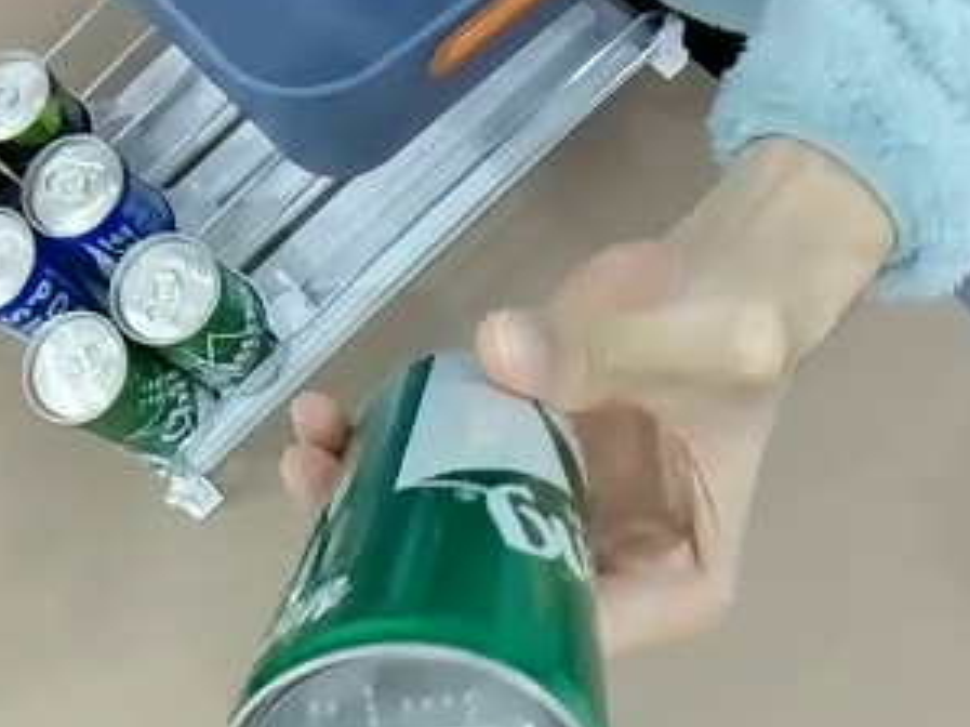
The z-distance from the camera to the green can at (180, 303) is 50.8 cm.
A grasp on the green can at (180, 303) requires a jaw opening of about 4.8 cm.
